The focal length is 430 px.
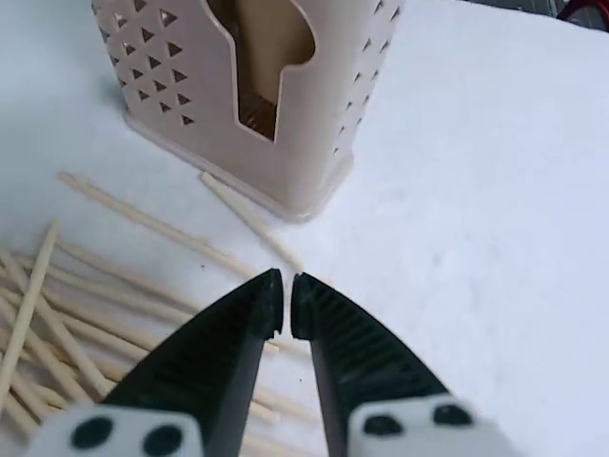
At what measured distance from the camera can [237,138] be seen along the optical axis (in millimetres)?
231

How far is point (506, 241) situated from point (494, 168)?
2.38 inches

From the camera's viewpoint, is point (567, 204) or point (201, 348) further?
point (567, 204)

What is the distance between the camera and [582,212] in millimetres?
300

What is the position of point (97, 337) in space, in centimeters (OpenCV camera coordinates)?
(-10.9, 5.5, 21.7)

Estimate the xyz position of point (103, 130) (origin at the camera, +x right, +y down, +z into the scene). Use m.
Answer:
(-0.138, -0.064, 0.283)

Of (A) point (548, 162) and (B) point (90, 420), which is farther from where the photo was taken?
(A) point (548, 162)

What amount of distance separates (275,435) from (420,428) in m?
0.150

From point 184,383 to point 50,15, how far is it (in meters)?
0.360

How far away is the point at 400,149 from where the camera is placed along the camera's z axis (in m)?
0.309

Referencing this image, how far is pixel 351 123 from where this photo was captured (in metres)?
0.224

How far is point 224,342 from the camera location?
103 mm

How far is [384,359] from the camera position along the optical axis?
9.7cm

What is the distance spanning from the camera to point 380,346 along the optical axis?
0.335 feet

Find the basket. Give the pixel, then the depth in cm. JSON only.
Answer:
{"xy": [191, 106], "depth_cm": 23.0}

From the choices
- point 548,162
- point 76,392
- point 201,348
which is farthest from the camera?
point 548,162

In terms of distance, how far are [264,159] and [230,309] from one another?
129mm

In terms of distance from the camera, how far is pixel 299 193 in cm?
24.5
